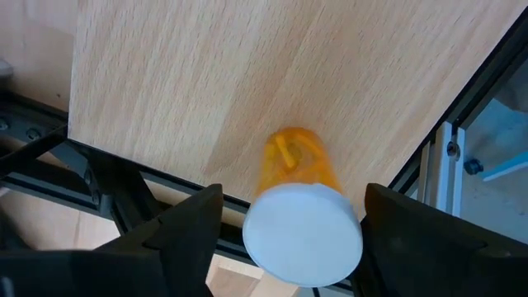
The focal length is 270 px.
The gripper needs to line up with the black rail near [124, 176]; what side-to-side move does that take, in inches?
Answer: The side offset from the fingertips to the black rail near [124, 176] works out to 4.0 in to the left.
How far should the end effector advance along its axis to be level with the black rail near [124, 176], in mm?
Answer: The approach depth from the fingertips to the black rail near [124, 176] is about 57 mm.
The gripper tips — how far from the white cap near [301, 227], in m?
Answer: The gap between the jaw tips and the white cap near [301, 227] is about 0.017 m.
